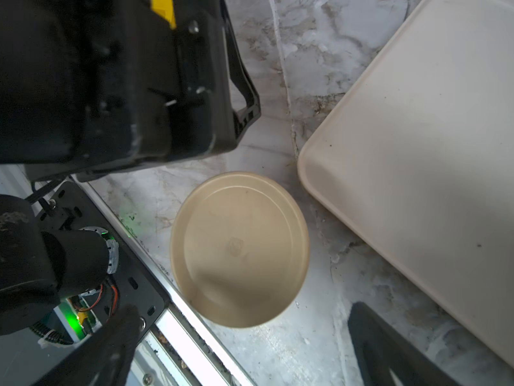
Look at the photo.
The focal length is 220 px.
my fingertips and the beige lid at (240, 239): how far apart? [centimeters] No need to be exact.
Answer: 4 cm
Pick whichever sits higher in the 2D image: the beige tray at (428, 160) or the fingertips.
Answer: the beige tray at (428, 160)
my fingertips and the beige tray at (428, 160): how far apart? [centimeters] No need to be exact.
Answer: 22 cm
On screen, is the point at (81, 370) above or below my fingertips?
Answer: below
